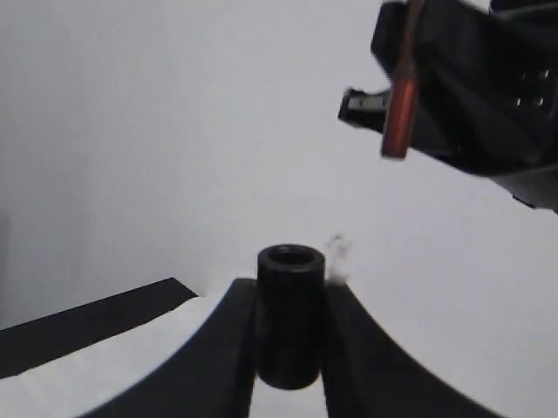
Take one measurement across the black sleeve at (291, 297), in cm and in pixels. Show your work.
Real size ~ 3.5 cm
Opposite edges: (291, 244), (291, 389)
Size in the image = 389 - 244 = 145 px
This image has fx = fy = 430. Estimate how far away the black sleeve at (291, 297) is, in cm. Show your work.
Depth = focal length * real size / size in the image = 430 * 3.5 / 145 = 10.4 cm
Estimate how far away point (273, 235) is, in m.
0.699
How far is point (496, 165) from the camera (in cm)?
18.0
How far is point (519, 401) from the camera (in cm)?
56.0
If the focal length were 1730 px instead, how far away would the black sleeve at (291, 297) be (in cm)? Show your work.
Depth = focal length * real size / size in the image = 1730 * 3.5 / 145 = 41.8 cm
